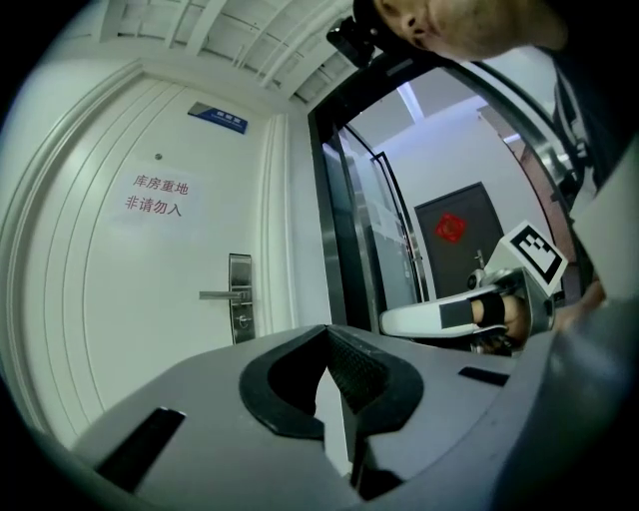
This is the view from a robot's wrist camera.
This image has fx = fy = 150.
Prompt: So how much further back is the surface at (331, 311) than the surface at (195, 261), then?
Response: 0.241 metres.

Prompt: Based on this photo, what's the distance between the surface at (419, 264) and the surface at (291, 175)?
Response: 1.088 metres.

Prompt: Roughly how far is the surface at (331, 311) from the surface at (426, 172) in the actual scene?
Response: 3.837 metres.

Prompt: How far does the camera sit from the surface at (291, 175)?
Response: 0.658 metres.

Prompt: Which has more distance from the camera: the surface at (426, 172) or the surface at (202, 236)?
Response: The surface at (426, 172).

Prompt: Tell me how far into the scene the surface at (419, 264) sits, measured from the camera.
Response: 1.042 metres.

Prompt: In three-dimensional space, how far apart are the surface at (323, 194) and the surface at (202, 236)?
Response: 0.566 metres.

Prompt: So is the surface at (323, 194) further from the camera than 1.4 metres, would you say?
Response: No.

